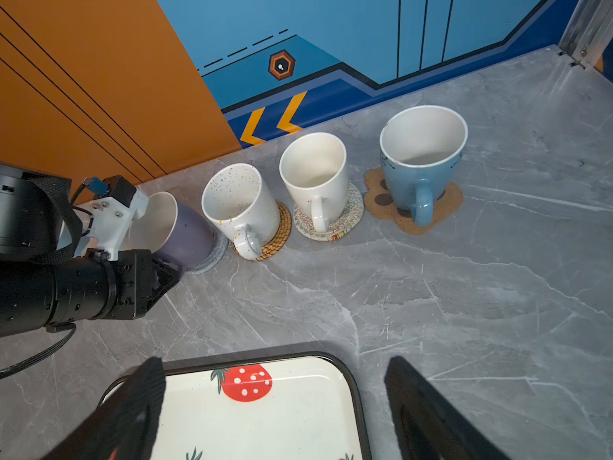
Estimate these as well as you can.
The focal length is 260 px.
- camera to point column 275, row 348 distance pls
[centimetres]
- Its depth is about 33.0 centimetres.
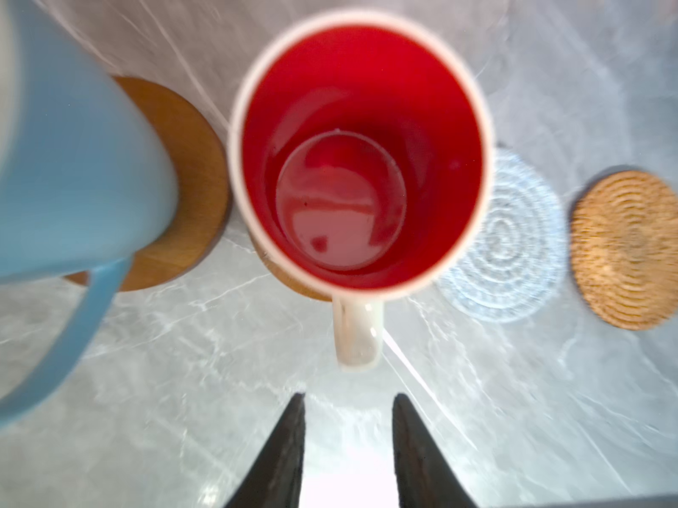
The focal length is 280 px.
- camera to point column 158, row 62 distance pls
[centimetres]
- Its depth is about 17.0 centimetres.
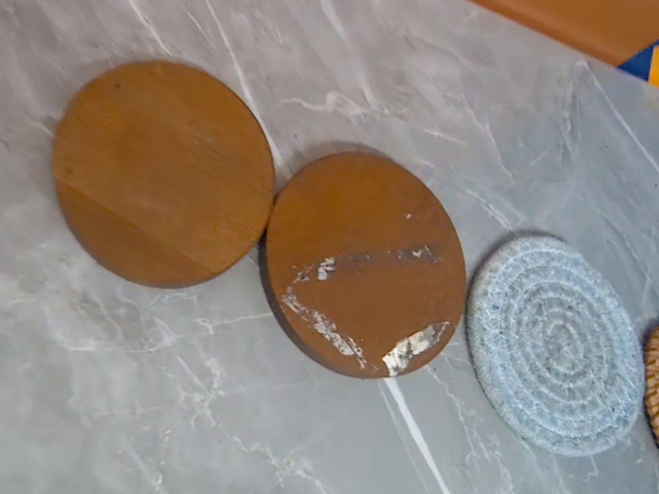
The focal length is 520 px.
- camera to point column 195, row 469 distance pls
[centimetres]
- Its depth is about 22.0 centimetres.
